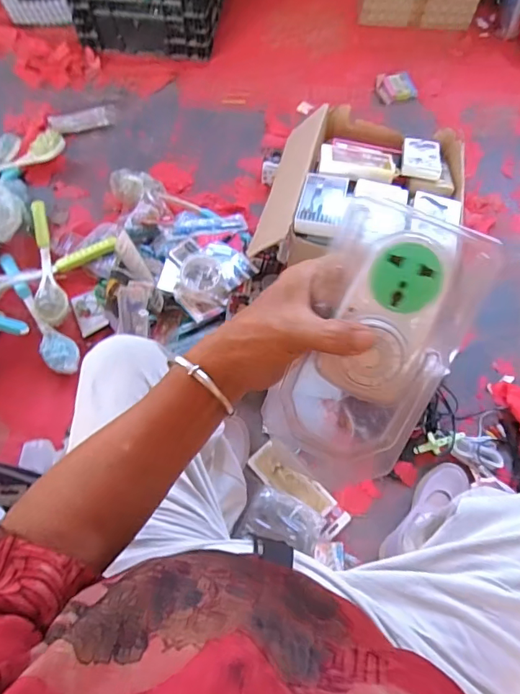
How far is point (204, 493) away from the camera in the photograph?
0.514 m

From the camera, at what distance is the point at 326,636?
10.84 inches

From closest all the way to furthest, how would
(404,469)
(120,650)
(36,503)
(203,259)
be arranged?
(120,650), (36,503), (404,469), (203,259)

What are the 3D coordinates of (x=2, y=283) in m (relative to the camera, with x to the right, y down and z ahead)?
(-0.558, -0.136, 1.011)

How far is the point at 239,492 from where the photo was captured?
2.541ft

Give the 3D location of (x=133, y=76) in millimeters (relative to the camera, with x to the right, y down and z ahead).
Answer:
(-381, -813, 1403)

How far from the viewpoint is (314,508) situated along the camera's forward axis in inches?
34.37

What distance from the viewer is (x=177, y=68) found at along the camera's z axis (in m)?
1.421

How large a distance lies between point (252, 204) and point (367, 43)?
0.740 meters

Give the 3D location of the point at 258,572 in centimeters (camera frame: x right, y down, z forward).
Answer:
(-0.1, 15.0, 31.2)

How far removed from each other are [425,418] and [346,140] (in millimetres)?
598

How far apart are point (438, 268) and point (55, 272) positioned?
0.969 m

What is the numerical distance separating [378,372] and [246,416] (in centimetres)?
63.0

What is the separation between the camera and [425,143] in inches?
37.60

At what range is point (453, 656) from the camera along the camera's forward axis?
41.2 cm

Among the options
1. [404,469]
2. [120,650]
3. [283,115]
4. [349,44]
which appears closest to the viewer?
[120,650]

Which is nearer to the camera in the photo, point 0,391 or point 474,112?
point 0,391

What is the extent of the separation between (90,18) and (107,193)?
61.4cm

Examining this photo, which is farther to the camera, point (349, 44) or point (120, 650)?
point (349, 44)

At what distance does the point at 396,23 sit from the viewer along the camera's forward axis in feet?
4.902

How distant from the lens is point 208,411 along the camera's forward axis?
1.045 feet

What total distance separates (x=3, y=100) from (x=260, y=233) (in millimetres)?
996
